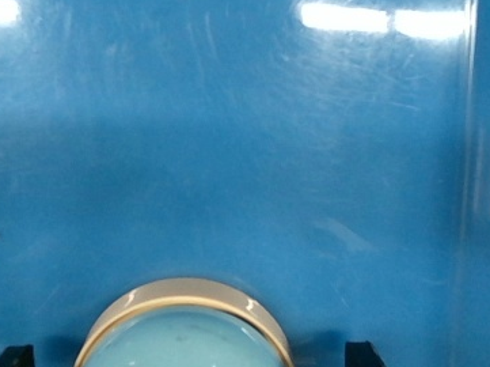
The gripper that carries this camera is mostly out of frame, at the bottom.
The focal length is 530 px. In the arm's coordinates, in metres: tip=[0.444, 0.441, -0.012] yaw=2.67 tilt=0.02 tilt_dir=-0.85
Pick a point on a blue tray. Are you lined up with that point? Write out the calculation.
Blue tray: pixel (312, 71)
Where the gripper would land: (189, 352)
Error right in the image ≈ 0.036 m
Error up in the image ≈ 0.086 m
Image right, in the arm's axes = (cos(yaw), sin(yaw)) = (cos(2.67), sin(2.67)) = (-0.891, 0.454)
Image up, in the arm's axes = (-sin(yaw), cos(yaw)) = (-0.454, -0.891)
Move = error right · image right + error up · image up = 0.036 · (-0.891, 0.454) + 0.086 · (-0.454, -0.891) = (-0.071, -0.060) m
Target = tip + move = (0.444, 0.441) + (-0.071, -0.060) = (0.373, 0.381) m
Length of the move = √((-0.071)² + (-0.060)²) = 0.093 m
Lined up (within 0.02 m)? 0.093 ≥ 0.02, so no
